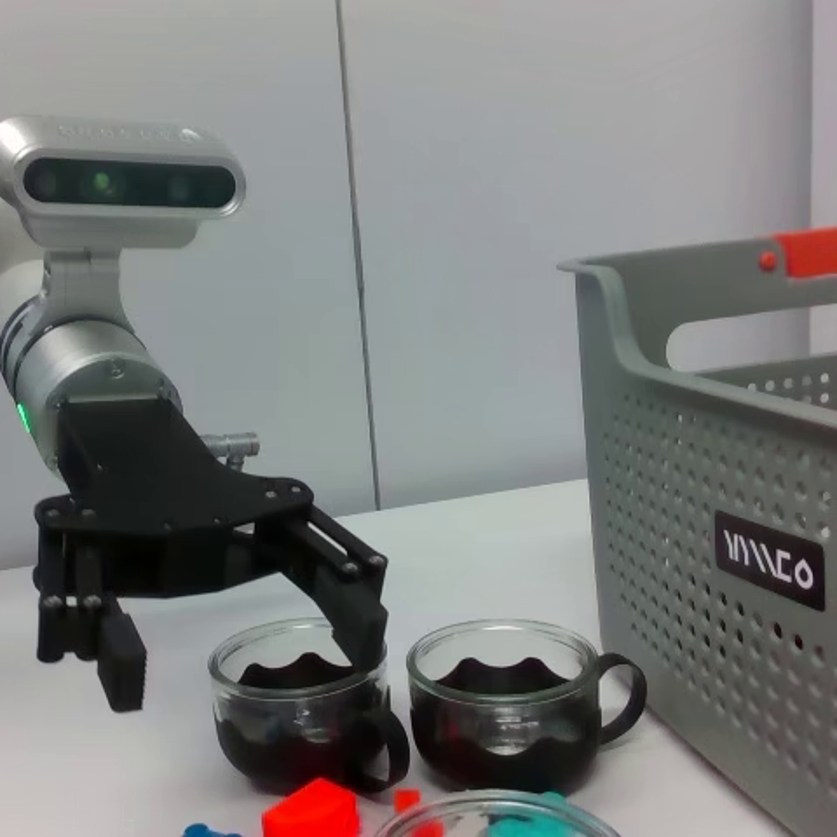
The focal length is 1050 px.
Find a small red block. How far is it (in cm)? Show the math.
Pixel: (319, 809)
Endpoints: (272, 808), (356, 808)
Size in pixels = 356 - 272 = 84 px
Physical size ≈ 3.2 cm
Depth = focal length * physical size / size in pixels = 1050 * 3.2 / 84 = 40.0 cm
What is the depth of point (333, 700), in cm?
41.6
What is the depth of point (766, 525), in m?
0.356
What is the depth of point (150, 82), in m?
0.749
